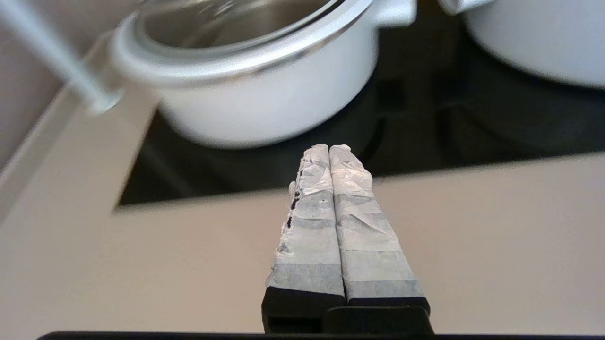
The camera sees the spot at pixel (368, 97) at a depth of 39 cm.
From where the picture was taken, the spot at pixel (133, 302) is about 31 cm away.
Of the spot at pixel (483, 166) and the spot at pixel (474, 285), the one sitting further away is the spot at pixel (483, 166).
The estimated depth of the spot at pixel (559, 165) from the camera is 29 cm.
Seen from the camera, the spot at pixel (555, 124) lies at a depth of 32 cm.
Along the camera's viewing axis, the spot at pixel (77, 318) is 31 cm out.
